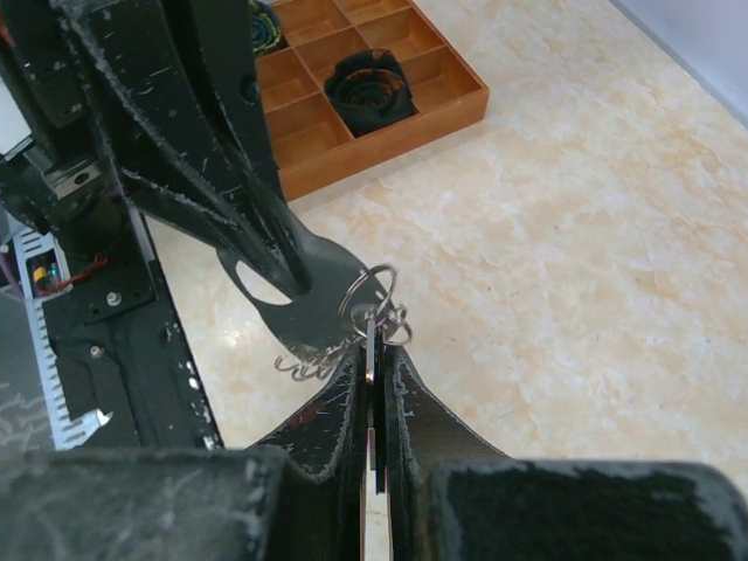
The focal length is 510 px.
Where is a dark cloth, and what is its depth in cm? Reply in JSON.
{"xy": [366, 88], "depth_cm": 57.0}
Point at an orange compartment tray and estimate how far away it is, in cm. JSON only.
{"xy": [332, 28], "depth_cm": 66.2}
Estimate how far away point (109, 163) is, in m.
0.17
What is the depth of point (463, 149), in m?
0.60
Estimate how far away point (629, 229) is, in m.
0.56
